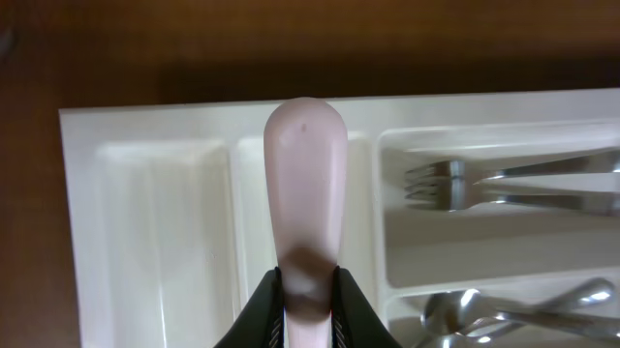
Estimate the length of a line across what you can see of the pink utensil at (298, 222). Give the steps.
Physical span ≈ 1.9 cm
Edge pixels: (272, 222), (341, 222)
Span in the image = 341 - 272 = 69 px
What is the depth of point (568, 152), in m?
0.240
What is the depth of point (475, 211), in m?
0.233
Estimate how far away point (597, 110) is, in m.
0.196
